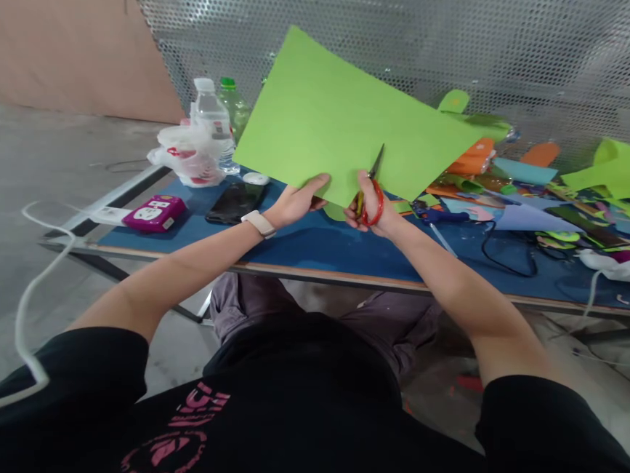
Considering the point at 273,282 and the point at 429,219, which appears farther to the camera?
the point at 273,282

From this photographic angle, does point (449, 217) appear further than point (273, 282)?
No

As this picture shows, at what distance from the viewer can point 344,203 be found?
37.3 centimetres

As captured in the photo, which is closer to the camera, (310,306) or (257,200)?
(257,200)

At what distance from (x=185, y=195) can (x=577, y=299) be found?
0.792 m

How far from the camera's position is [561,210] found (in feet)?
2.167

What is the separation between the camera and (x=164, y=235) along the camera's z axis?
1.333 feet

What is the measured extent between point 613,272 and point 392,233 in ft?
1.418

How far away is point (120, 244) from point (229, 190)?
24.8 centimetres

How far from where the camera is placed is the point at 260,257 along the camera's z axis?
391 mm

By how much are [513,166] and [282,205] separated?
2.167 feet

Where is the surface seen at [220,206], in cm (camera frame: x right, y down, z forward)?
(-19.3, -8.0, 47.5)

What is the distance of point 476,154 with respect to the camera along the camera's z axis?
1.865ft

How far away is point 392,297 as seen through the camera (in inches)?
25.35

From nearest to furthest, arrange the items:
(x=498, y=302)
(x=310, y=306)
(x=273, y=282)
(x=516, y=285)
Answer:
(x=498, y=302), (x=516, y=285), (x=273, y=282), (x=310, y=306)

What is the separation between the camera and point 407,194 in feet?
1.263

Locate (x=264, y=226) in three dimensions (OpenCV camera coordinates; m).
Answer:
(-0.078, -0.020, 0.352)

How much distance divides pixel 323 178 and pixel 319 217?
142mm

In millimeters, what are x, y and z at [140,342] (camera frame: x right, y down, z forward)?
(-205, 165, 257)

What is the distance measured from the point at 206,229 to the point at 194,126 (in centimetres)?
23.9

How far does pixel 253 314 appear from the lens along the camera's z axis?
539 mm

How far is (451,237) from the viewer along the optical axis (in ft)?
1.538

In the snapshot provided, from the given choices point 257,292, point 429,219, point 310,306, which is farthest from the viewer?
point 310,306
